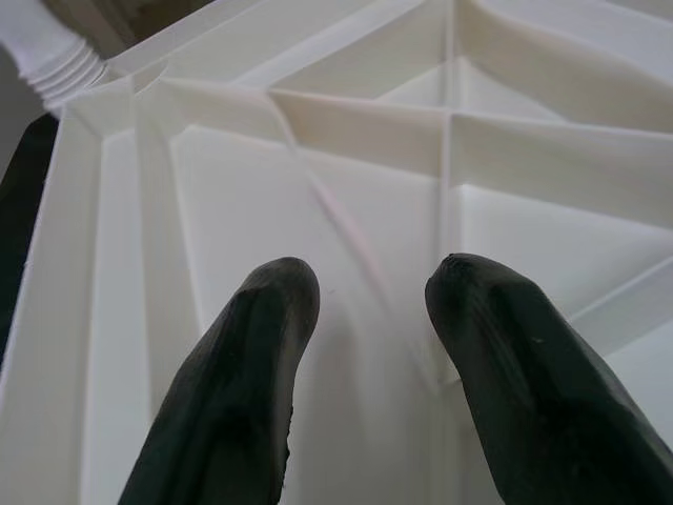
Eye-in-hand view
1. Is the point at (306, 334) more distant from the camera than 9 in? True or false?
False
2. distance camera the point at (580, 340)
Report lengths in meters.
0.067
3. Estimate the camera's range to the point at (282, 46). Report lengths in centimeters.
23.5
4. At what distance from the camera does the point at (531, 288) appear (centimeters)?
7.7
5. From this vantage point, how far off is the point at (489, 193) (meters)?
0.151
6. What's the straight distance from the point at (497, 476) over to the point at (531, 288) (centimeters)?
3.2
